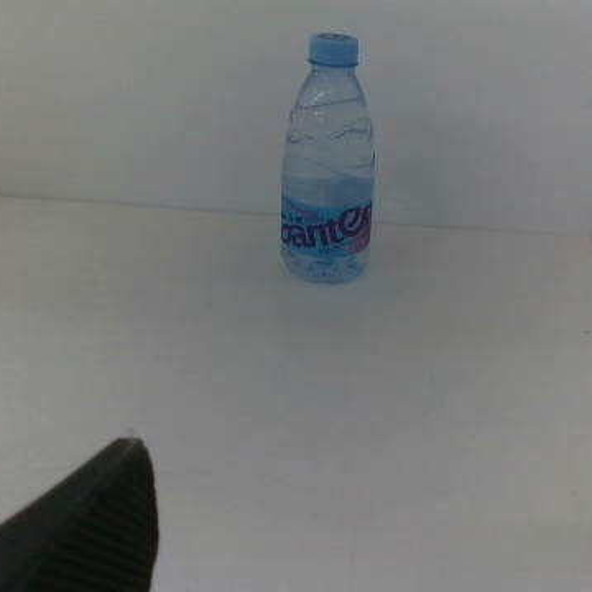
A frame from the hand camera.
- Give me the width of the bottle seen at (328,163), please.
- 6.2cm, roughly.
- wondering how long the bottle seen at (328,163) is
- It measures roughly 16.8cm.
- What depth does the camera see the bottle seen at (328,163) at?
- Looks like 49.6cm.
